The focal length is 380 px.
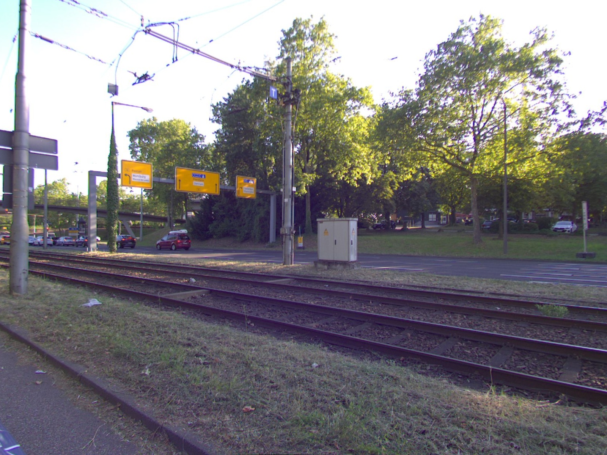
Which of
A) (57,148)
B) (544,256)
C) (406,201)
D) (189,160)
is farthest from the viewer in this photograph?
(406,201)

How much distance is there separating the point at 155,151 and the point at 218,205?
21.1 meters

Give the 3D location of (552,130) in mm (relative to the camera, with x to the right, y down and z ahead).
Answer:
(17151, -6557, 27244)

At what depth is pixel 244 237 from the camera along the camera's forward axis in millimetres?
44315

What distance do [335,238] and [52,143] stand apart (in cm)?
877

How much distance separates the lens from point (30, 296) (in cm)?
790

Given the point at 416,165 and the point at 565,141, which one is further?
the point at 416,165

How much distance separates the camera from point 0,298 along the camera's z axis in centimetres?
750

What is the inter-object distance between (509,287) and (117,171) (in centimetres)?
2357

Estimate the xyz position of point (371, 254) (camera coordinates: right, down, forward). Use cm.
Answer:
(536, 208, 3020)

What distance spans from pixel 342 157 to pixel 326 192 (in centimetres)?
1029

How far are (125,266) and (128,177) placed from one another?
1215 centimetres

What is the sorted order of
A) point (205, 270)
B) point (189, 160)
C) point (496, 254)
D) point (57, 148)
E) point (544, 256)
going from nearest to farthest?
point (57, 148), point (205, 270), point (544, 256), point (496, 254), point (189, 160)

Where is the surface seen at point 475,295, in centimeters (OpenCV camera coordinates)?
(407, 158, 925)

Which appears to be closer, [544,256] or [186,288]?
[186,288]

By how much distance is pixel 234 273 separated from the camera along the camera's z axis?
13764 mm

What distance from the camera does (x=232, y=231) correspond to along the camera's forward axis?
46303mm

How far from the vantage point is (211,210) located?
50405mm

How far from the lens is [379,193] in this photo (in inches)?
1641

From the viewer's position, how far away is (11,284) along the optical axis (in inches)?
366

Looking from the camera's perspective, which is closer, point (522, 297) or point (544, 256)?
point (522, 297)

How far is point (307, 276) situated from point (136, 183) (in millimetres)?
21193

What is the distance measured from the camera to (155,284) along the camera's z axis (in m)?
10.9
